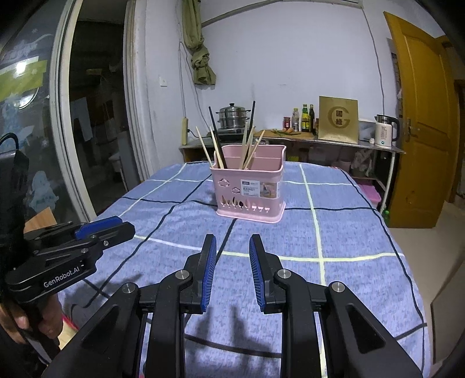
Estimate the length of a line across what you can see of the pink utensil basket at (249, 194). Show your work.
Actual size: about 13.9 cm
Edges: (213, 183), (281, 184)
Size in pixels = sqrt((281 - 213)^2 + (184 - 183)^2) = 68 px
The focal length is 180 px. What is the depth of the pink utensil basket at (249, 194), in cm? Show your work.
Depth = focal length * actual size / size in pixels = 180 * 13.9 / 68 = 36.8 cm
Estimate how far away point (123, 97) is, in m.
2.137
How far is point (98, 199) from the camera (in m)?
2.255
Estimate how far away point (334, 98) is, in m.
0.908
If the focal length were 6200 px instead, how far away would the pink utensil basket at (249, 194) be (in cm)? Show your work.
Depth = focal length * actual size / size in pixels = 6200 * 13.9 / 68 = 1267.4 cm
